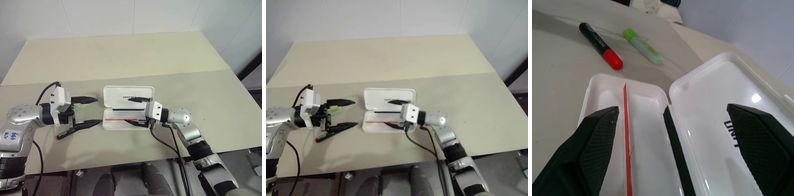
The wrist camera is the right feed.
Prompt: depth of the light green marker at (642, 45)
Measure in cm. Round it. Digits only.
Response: 31

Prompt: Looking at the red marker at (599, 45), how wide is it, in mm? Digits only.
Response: 18

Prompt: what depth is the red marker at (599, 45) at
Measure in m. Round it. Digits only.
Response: 0.25

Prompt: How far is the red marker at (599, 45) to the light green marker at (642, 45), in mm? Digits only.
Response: 87

